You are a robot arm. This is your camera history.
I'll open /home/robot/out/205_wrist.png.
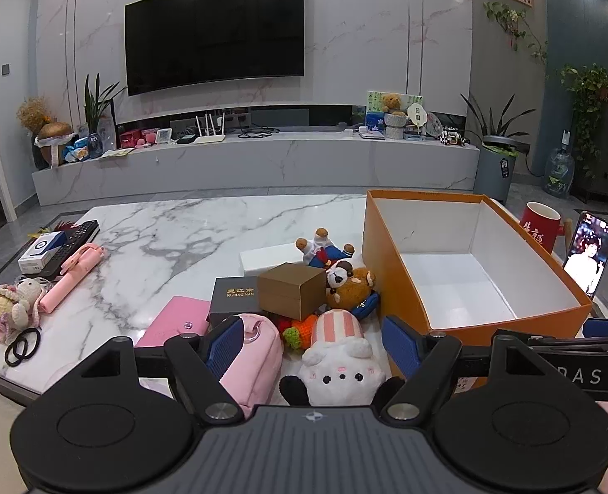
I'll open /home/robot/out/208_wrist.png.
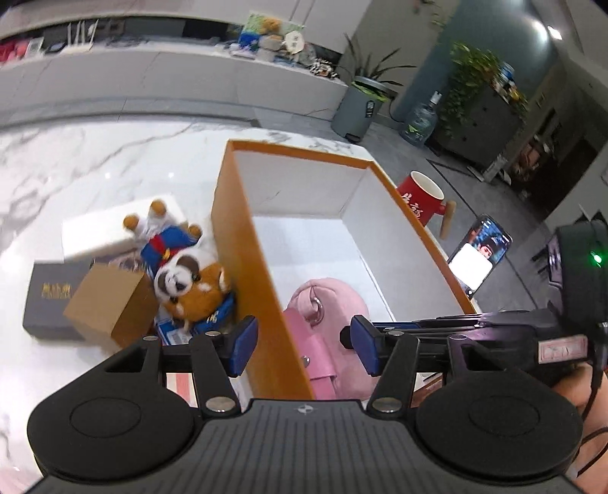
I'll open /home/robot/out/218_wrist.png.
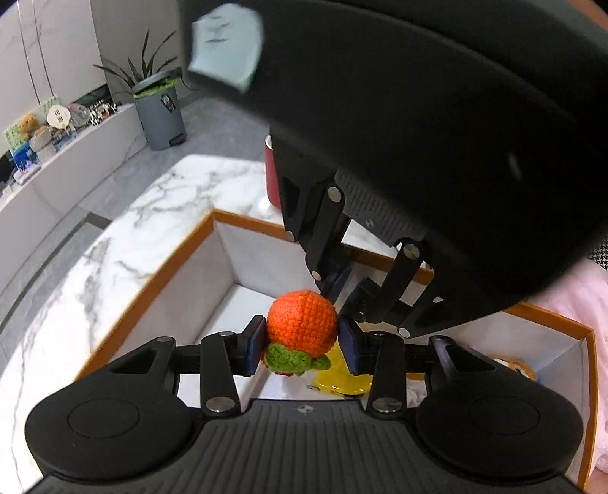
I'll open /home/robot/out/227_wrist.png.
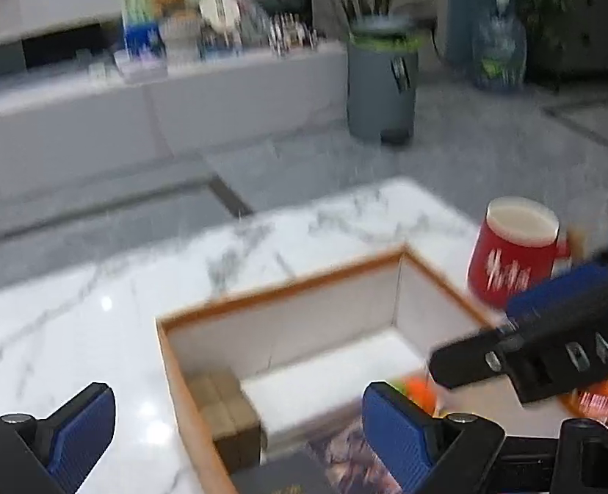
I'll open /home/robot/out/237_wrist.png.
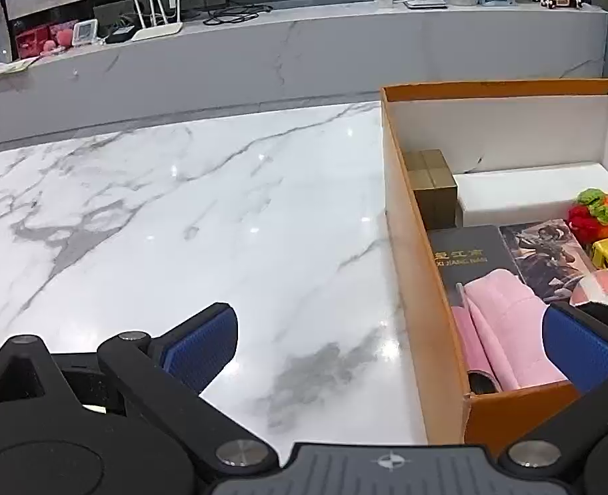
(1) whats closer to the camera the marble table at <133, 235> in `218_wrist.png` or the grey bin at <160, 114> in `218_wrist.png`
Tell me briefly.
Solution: The marble table is in front.
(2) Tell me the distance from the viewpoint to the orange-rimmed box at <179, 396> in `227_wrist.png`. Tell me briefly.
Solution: It's roughly 33.3 centimetres from the lens.
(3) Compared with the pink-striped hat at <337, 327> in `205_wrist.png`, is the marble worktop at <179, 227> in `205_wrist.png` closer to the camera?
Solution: Nope
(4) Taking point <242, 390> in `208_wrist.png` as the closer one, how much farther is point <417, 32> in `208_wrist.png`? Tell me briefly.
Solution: Something like 139.3 centimetres.
